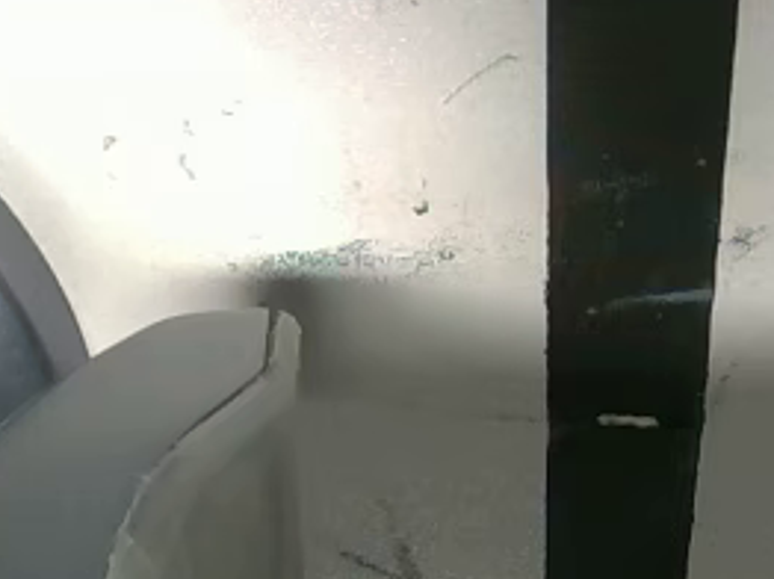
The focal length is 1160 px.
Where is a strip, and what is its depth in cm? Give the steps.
Position in the image: (645, 163)
Edge pixels: (547, 231), (715, 245)
Apparent span = √((715 − 547)² + (245 − 231)²) = 169 px
Real span ≈ 2.0 cm
Distance from the camera = focal length × real span / apparent span = 1160 × 2.0 / 169 = 13.7 cm
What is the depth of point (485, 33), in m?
0.129
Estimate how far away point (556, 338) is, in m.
0.148
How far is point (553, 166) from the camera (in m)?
0.136
